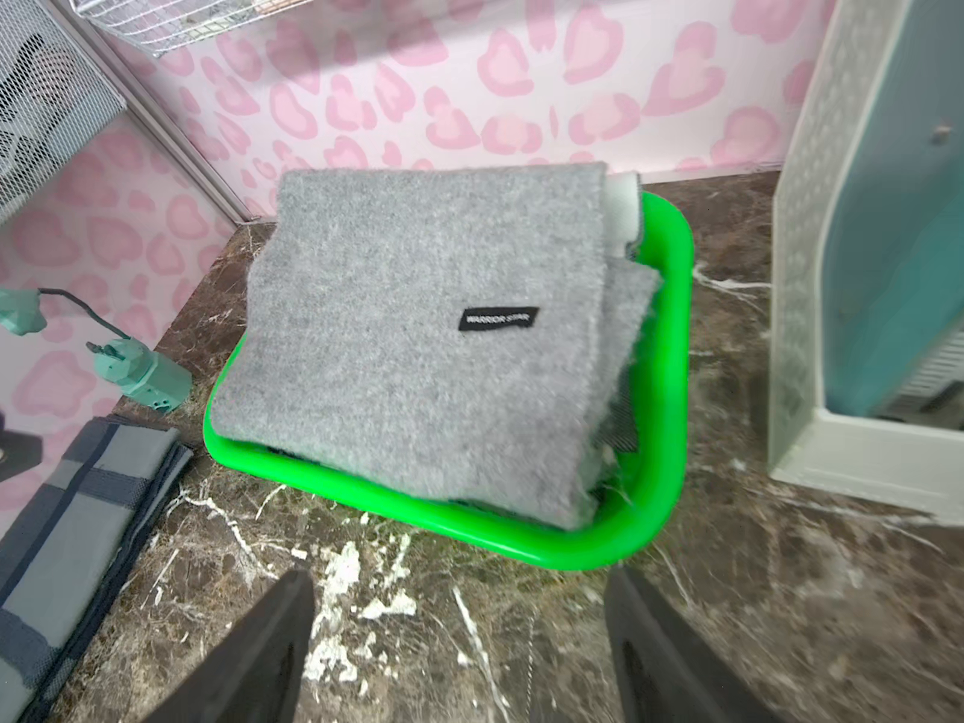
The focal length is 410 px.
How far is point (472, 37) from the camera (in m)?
0.43
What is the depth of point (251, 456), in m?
0.31
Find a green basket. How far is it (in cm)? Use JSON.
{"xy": [632, 513], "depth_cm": 20.7}
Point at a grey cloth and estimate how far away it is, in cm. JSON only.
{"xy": [443, 413], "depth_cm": 23.8}
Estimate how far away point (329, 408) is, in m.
0.28
